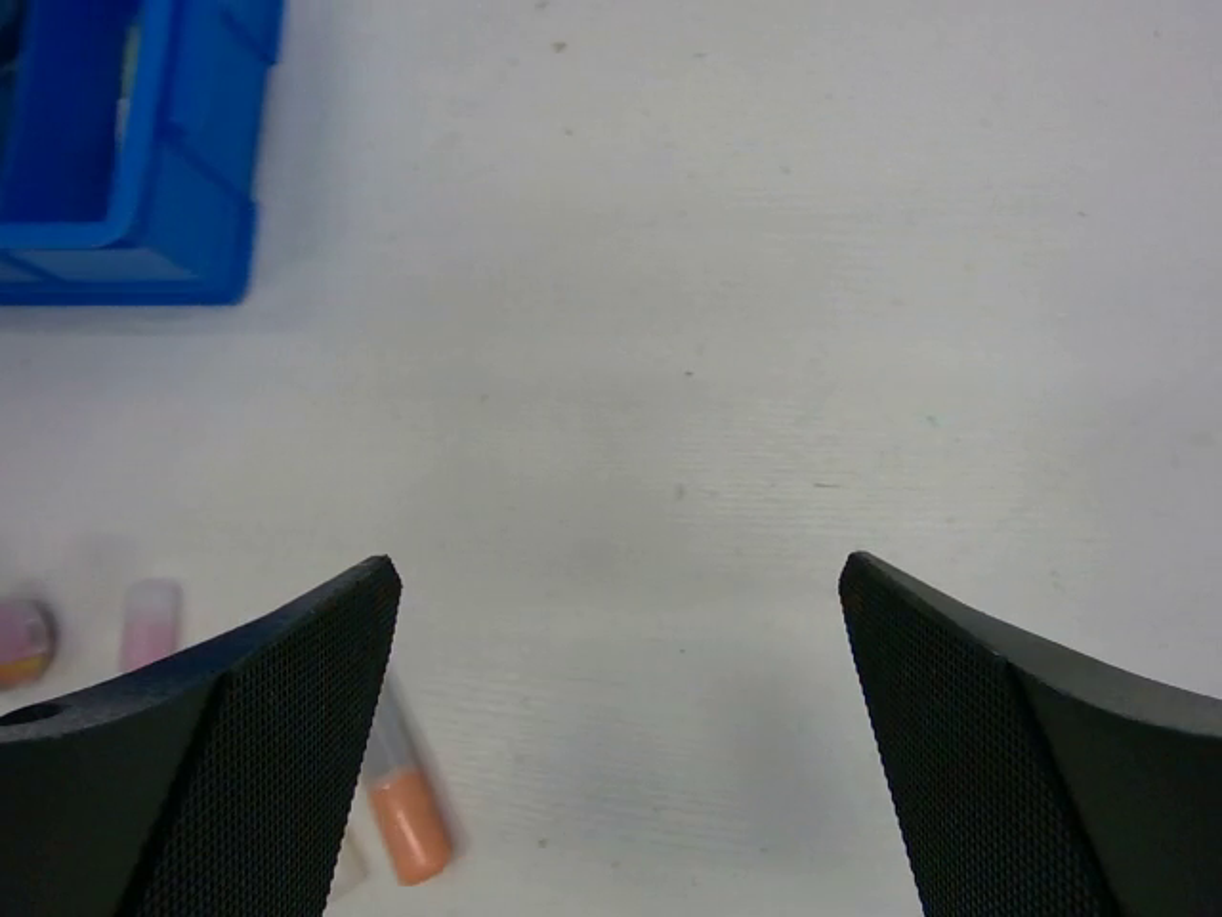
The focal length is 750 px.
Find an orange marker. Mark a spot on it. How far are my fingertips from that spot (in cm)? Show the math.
Where the fingertips would meet: at (619, 560), depth ≈ 14.9 cm
Orange marker: at (413, 831), depth ≈ 31.1 cm
Forward = object depth - fingertip depth = 31.1 - 14.9 = 16.2 cm
Right of the fingertips ≈ -8.8 cm
Down from the fingertips ≈ 13.3 cm
Total distance = sqrt(forward^2 + right^2 + down^2) = sqrt(16.2^2 + (-8.8)^2 + 13.3^2) = 22.7 cm
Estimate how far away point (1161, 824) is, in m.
0.062
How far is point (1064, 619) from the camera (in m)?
0.302
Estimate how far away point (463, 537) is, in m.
0.344
